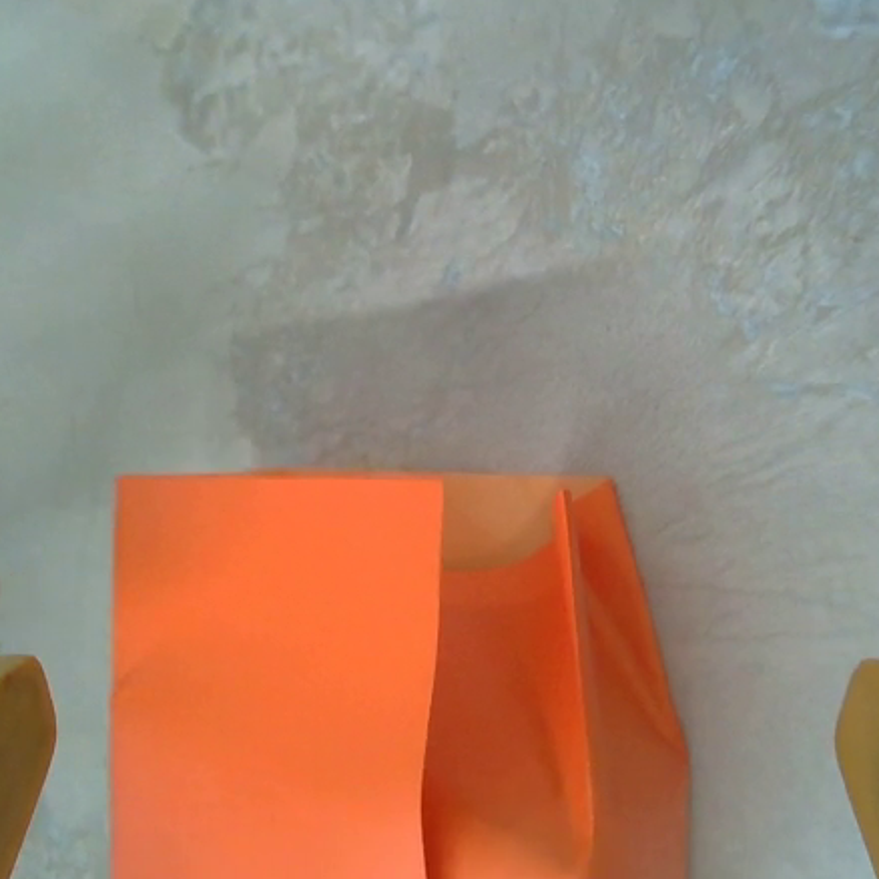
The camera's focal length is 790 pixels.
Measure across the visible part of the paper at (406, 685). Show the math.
Physical span ≈ 15.4 cm
Edge pixels: (115, 685), (665, 685)
Apparent span = 665 - 115 = 550 px
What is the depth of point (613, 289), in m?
0.223
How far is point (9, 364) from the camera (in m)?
0.433
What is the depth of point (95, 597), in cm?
37.2
